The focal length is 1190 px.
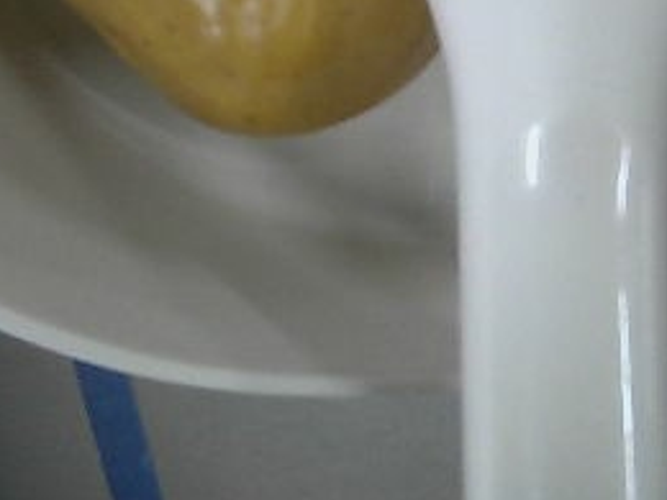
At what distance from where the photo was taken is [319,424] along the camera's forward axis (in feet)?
0.726

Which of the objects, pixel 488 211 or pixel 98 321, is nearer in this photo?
pixel 488 211

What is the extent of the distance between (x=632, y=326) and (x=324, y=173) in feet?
0.247

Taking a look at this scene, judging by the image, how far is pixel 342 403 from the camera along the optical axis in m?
0.219

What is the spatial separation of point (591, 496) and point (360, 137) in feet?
0.256

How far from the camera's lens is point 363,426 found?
22.0 cm

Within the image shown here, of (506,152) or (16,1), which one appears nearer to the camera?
(506,152)

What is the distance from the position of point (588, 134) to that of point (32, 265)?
9.4 cm

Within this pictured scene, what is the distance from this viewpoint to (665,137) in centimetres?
11.5

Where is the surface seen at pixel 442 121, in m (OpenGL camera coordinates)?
(0.016, 0.019, -0.174)

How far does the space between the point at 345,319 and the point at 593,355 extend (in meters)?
0.073

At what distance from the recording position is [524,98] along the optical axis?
0.368 ft

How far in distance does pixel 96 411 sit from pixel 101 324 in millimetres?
57

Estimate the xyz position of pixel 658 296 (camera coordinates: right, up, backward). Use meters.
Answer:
(0.032, -0.005, -0.114)

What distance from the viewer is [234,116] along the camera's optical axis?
148 millimetres

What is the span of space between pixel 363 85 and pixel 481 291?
0.040 meters

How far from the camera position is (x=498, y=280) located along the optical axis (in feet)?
0.379

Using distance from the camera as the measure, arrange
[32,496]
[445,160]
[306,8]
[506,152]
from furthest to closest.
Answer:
[32,496] > [445,160] > [306,8] > [506,152]

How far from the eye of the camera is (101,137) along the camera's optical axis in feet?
0.589

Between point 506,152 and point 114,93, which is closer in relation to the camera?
point 506,152

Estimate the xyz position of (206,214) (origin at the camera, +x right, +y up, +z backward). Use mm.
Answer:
(-19, 5, -181)

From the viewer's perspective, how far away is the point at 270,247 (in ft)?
0.596

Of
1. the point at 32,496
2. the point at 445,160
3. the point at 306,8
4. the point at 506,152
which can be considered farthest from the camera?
the point at 32,496
